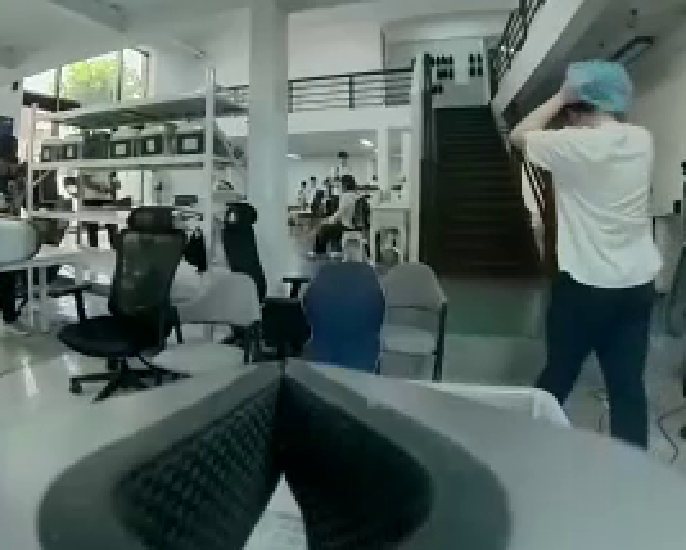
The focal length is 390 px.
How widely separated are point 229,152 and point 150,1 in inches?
64.36

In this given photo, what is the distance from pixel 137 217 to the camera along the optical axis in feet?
7.155

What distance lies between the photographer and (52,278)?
3.248 metres

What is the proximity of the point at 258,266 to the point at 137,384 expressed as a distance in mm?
1035

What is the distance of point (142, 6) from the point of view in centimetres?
247.5

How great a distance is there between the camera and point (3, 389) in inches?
72.07

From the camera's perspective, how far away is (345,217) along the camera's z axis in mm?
4825

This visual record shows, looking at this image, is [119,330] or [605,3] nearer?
[119,330]

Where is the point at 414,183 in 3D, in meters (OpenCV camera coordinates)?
(0.782, -0.947, 4.065)

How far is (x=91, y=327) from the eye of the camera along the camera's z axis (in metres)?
1.901

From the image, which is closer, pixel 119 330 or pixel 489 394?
pixel 489 394

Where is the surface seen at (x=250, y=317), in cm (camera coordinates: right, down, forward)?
(-43.6, 21.2, 185.2)

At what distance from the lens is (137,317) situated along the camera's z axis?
2052 millimetres

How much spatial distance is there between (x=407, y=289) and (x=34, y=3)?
12.143ft

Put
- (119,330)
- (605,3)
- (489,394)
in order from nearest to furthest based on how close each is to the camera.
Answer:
(489,394) < (119,330) < (605,3)

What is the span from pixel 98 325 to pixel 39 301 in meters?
1.367

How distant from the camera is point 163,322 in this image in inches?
71.42

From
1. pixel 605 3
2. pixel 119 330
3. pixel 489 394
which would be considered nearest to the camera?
pixel 489 394

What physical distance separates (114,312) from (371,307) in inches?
59.11

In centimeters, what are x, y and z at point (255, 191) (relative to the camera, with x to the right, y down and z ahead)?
(-59.7, -56.3, 257.2)

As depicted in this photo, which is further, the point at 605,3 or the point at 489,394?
the point at 605,3

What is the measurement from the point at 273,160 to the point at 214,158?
473 millimetres

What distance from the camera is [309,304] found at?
6.735ft
